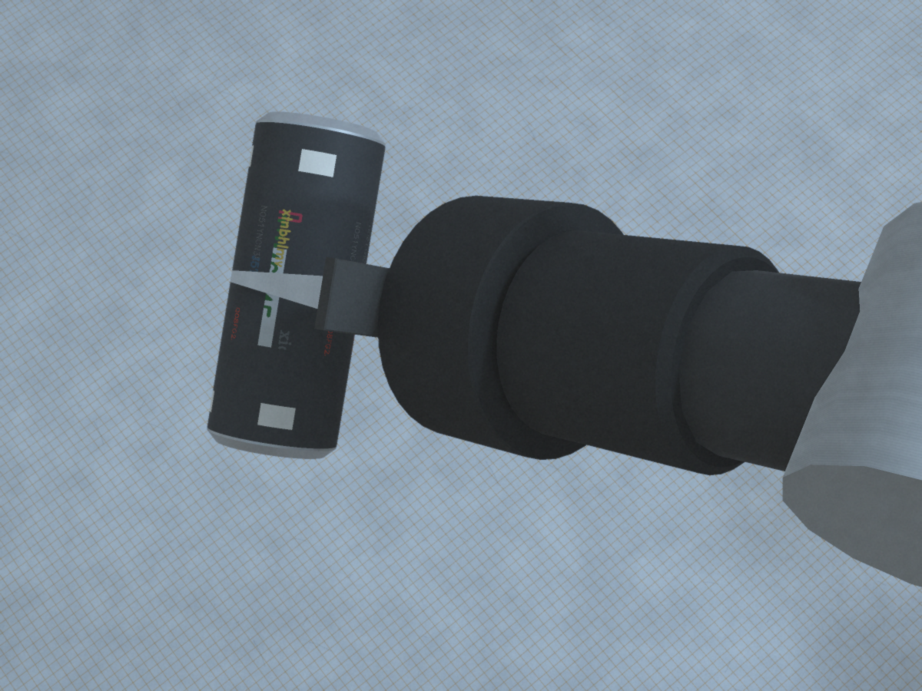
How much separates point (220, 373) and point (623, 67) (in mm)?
1250

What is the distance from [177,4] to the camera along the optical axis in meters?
1.730

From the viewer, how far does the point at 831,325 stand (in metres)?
0.331

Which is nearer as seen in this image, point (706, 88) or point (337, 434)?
point (337, 434)

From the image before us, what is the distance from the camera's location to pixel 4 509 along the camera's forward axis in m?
1.467

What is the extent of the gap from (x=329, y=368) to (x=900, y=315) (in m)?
0.259

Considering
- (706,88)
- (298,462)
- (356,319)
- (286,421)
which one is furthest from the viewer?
(706,88)

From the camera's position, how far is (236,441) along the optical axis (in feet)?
1.680

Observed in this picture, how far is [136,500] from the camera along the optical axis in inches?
57.76

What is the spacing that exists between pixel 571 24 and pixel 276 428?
1.295 m

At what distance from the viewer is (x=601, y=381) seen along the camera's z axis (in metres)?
0.372

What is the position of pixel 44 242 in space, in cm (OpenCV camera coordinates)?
(-50.9, -12.6, 159.7)

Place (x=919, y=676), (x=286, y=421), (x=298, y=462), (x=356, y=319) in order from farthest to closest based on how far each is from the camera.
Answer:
(x=298, y=462)
(x=919, y=676)
(x=286, y=421)
(x=356, y=319)

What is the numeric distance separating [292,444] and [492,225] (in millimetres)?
146

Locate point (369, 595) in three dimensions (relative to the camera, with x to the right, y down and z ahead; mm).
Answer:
(-99, 271, 1420)

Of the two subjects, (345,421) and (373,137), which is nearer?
(373,137)

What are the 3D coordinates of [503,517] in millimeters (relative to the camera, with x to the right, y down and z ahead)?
(47, 191, 1450)

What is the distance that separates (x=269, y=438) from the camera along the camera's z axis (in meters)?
0.509

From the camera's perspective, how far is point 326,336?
1.686ft

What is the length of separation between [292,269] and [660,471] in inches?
40.03

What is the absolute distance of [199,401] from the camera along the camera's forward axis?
151.2cm

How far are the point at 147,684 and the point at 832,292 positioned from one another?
1191mm
